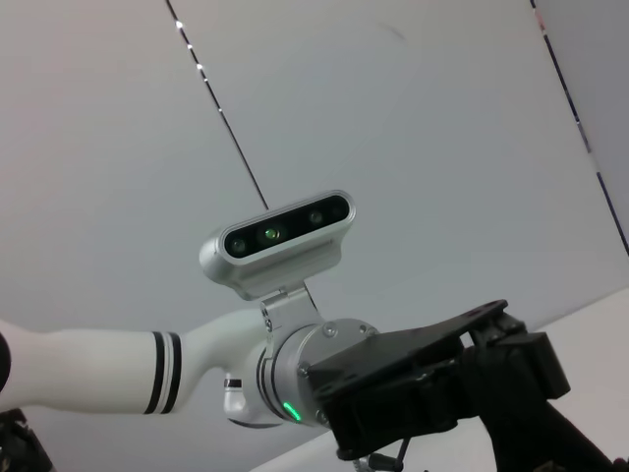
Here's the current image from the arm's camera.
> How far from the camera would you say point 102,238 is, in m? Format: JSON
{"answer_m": 0.744}
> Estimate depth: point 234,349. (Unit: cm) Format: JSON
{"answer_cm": 39.4}
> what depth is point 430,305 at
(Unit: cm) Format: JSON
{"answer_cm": 78.7}
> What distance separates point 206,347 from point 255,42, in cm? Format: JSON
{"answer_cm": 45.5}
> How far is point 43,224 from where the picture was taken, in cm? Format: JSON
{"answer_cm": 73.6}
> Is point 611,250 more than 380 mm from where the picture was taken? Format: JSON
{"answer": true}
